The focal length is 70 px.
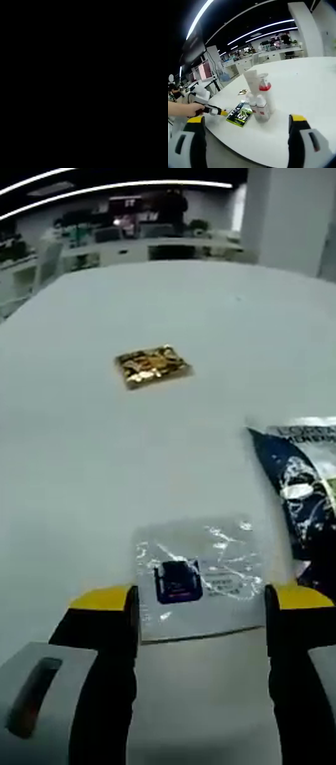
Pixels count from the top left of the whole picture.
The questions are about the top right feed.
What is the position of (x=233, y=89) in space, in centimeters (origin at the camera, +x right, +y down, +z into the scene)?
(-16.4, 5.2, 64.2)

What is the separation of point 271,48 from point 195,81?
158.58 inches

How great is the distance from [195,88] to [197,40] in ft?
1.907

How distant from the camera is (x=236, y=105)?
16.24 inches

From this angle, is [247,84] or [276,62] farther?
[276,62]

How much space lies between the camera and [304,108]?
0.233 meters

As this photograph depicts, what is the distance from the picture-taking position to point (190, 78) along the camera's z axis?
1332 millimetres

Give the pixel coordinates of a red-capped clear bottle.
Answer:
[265, 92]

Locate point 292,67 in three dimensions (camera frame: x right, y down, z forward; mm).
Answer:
(416, -166, 650)

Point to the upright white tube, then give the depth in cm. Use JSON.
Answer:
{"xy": [251, 84], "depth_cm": 27.8}

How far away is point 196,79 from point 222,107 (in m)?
1.323

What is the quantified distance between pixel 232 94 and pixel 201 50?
51.9 cm

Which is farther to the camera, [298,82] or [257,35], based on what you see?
[257,35]

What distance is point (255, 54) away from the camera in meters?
2.085

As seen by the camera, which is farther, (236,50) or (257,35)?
(236,50)

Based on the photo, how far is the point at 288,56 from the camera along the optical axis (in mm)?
2751

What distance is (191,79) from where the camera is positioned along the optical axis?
1330 mm

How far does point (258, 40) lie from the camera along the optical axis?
16.006 ft

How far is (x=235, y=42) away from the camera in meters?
4.918

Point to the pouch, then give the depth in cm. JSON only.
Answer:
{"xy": [240, 112], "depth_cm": 34.1}
